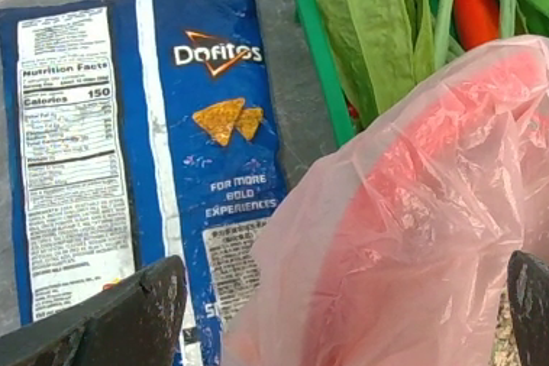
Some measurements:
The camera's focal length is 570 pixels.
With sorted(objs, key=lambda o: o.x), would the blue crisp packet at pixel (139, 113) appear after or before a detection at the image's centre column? before
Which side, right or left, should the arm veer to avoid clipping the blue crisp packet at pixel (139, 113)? right
